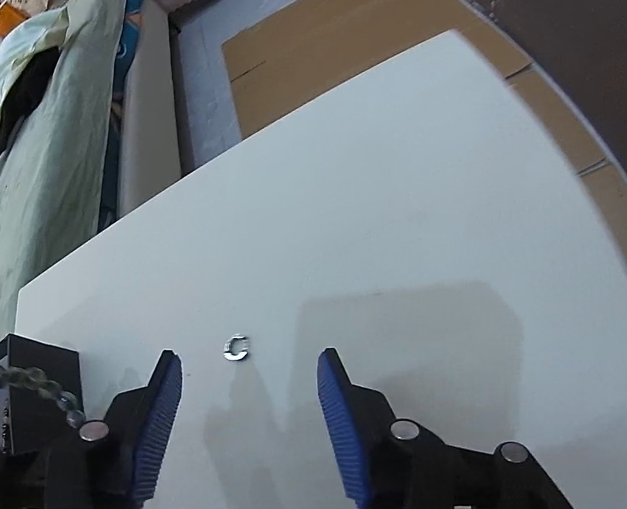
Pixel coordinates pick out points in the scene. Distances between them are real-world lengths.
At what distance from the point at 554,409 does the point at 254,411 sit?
0.134 m

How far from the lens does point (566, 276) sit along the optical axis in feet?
0.430

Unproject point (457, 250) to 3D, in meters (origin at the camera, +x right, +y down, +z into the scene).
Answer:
(0.063, -0.002, 0.157)

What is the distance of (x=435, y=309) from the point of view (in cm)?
15.3

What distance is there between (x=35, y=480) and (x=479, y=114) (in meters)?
0.220

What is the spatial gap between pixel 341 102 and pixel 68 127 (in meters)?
0.516

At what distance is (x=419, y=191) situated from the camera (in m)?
0.174

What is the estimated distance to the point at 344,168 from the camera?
0.645 ft

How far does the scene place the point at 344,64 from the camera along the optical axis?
86.9 cm

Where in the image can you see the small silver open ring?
[237,347]

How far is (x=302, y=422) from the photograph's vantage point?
159mm

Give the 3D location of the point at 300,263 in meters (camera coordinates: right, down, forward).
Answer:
(-0.007, 0.005, 0.189)

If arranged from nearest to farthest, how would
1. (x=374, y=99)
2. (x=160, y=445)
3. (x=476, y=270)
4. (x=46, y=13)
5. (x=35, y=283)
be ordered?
(x=160, y=445) → (x=476, y=270) → (x=374, y=99) → (x=35, y=283) → (x=46, y=13)

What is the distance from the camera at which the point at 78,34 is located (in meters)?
0.645

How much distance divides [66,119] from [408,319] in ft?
2.016

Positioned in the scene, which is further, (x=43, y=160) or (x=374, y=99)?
(x=43, y=160)

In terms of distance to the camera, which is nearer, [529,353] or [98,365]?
[529,353]

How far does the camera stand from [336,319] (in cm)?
17.1
